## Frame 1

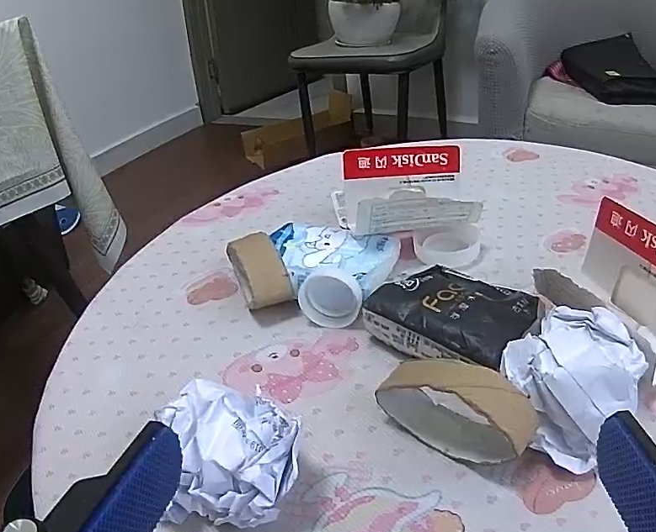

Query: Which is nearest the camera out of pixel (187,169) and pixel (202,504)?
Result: pixel (202,504)
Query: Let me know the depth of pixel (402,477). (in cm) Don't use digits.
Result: eighteen centimetres
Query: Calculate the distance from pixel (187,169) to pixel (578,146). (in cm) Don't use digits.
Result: one hundred fifty centimetres
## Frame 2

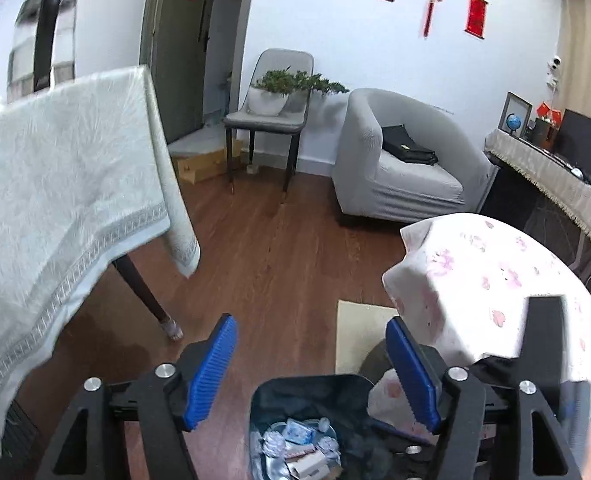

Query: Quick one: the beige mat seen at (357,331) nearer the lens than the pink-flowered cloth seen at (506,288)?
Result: no
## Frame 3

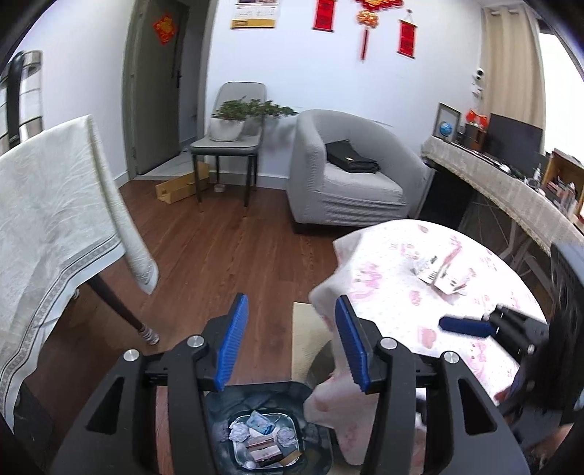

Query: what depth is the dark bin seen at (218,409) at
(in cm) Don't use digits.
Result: forty centimetres
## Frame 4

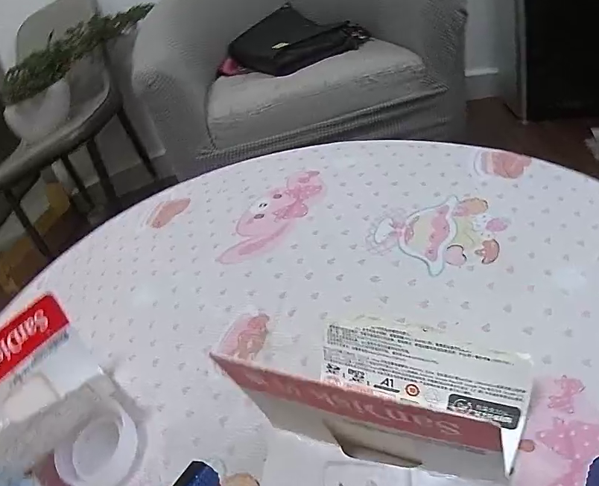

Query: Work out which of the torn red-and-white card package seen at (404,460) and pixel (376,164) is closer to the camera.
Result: the torn red-and-white card package seen at (404,460)
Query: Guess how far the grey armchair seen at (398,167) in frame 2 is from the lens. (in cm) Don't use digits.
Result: one hundred ten centimetres
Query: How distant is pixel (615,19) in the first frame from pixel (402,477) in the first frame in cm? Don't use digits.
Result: one hundred fifty centimetres
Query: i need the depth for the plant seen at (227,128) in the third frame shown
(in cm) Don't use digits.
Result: one hundred sixteen centimetres
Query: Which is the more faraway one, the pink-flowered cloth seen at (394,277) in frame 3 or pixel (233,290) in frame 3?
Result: pixel (233,290) in frame 3
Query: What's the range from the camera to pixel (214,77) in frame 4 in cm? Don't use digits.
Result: one hundred twenty centimetres
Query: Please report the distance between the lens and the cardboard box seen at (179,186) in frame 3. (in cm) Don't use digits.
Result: one hundred fifty-four centimetres
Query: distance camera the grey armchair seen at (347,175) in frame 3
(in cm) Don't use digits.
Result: one hundred twelve centimetres
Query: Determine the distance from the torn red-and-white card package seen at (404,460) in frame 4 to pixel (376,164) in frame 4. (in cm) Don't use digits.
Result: nineteen centimetres
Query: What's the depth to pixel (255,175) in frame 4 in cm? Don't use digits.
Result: thirty centimetres
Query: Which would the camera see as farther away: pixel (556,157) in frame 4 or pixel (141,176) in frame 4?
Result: pixel (141,176) in frame 4
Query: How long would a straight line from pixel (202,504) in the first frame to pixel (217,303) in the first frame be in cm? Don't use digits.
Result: fourteen centimetres
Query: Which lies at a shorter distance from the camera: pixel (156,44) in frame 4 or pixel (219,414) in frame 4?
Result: pixel (219,414) in frame 4
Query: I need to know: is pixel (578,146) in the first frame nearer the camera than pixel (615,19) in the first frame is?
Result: yes
